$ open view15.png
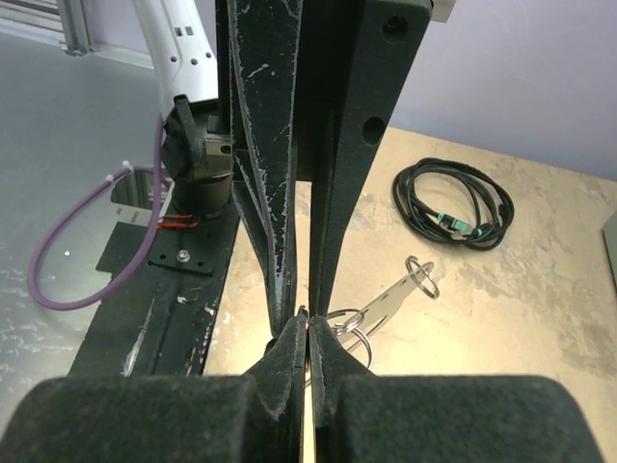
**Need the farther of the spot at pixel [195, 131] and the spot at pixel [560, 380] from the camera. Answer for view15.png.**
The spot at pixel [560, 380]

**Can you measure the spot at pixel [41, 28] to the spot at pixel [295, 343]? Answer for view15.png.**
77.6 cm

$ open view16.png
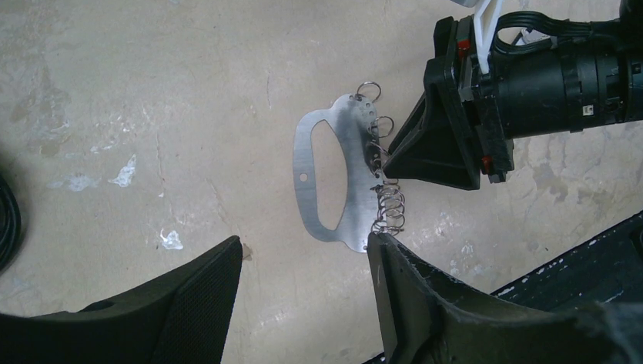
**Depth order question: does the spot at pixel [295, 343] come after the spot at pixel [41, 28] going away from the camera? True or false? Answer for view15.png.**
False

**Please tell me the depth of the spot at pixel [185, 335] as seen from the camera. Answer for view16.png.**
7.9 cm

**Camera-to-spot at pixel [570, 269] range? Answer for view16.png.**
34.1 cm

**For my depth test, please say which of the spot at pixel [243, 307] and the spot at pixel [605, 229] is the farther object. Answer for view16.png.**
The spot at pixel [605, 229]

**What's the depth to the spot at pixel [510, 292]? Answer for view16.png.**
33.2 cm

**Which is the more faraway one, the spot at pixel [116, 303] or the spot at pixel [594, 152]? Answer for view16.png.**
The spot at pixel [594, 152]

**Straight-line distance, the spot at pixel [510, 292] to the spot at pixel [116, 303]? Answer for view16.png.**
36.4 cm

